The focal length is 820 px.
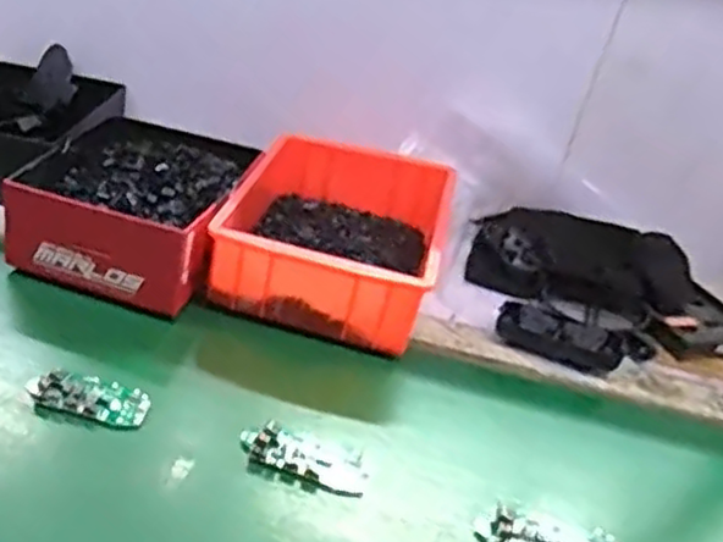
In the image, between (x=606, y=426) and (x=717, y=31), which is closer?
(x=606, y=426)

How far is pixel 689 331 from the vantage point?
2.892 ft

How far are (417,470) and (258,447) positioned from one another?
0.419 ft

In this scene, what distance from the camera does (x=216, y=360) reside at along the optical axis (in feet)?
2.34

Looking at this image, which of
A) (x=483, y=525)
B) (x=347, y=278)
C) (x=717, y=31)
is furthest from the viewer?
(x=717, y=31)

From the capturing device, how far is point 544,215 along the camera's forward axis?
1015 millimetres

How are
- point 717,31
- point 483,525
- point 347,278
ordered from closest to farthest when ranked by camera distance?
1. point 483,525
2. point 347,278
3. point 717,31

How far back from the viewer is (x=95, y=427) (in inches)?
23.86

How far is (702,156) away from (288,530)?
0.65 m

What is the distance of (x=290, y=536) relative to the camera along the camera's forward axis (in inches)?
22.14

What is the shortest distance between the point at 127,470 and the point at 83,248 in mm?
240

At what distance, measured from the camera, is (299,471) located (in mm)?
613

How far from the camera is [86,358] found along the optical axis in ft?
2.18

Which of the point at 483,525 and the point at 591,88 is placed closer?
the point at 483,525

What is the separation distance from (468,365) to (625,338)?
14.7cm

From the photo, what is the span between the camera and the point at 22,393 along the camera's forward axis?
0.61 meters

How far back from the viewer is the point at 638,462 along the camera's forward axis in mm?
730

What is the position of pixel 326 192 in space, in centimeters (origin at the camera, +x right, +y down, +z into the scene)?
(-4.8, -9.3, 99.5)

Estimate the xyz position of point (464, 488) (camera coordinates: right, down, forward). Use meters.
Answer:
(0.073, 0.169, 0.653)

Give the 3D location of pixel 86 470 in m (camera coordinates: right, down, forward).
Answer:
(-0.201, 0.147, 0.563)

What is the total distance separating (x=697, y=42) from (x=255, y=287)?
527mm

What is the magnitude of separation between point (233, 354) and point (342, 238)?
215 mm
